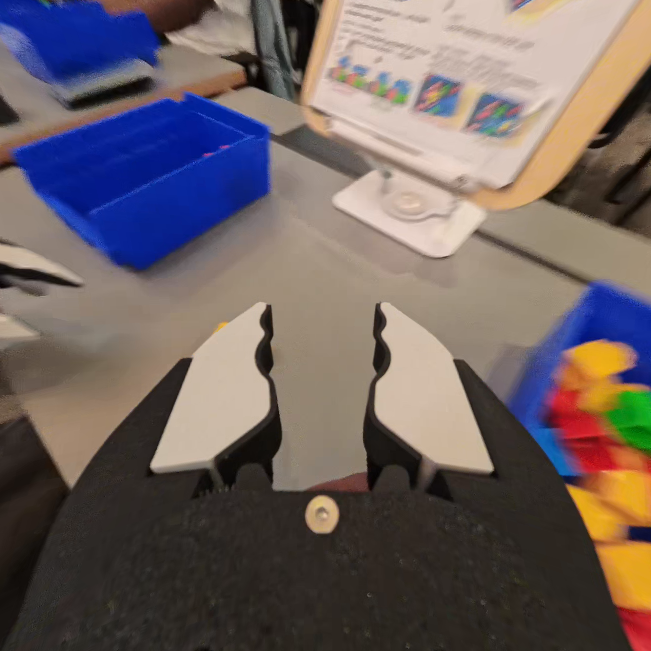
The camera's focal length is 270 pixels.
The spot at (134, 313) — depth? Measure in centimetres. 34.9
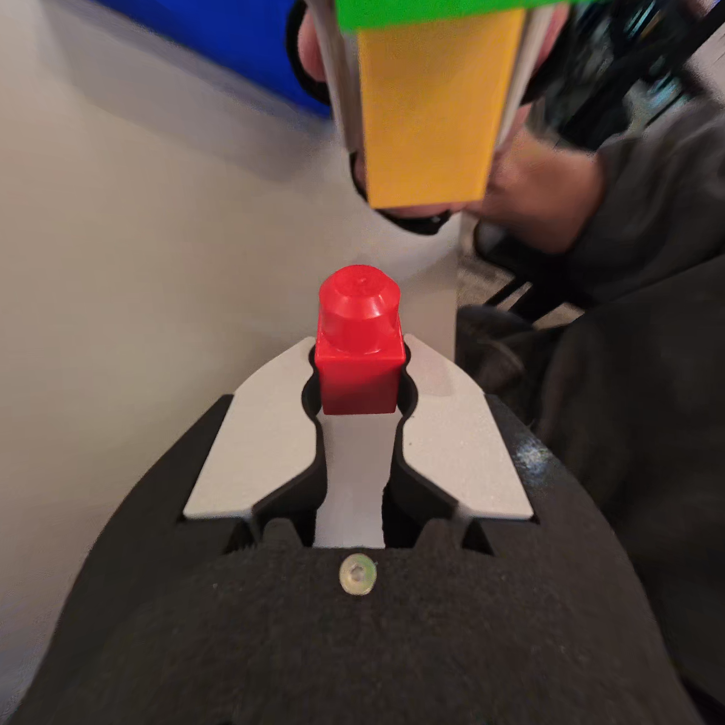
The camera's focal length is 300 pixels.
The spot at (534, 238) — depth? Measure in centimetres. 36.0
